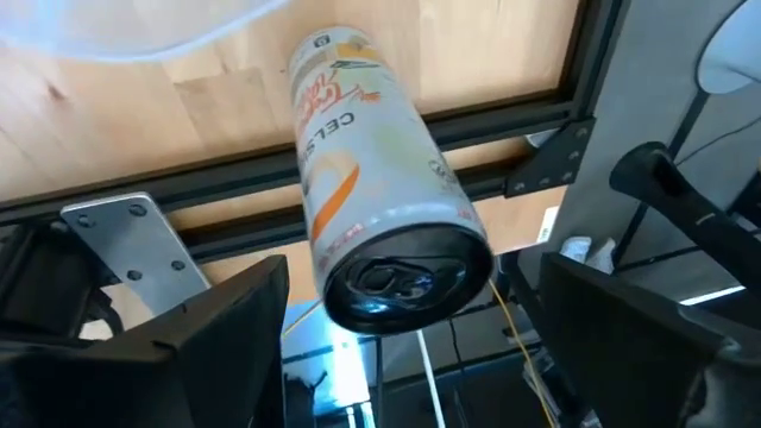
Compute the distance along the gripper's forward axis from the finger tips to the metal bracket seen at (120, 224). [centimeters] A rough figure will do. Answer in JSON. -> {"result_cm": 13}
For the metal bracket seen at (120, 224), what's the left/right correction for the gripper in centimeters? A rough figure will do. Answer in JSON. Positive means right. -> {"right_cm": -17}
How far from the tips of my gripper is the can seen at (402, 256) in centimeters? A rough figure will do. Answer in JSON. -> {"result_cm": 1}
